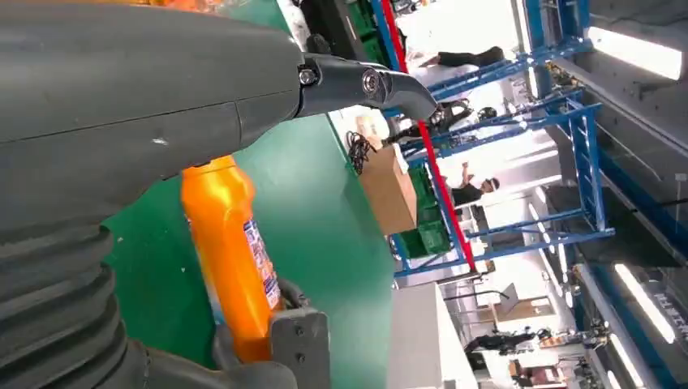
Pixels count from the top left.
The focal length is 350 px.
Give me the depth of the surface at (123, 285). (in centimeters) The depth is 30.0 centimeters.
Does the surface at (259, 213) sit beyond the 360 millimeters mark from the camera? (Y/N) Y
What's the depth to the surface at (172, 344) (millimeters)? I'd estimate 329 millimeters.
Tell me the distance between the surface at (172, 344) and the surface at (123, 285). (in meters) Somewhere around 0.075 meters.
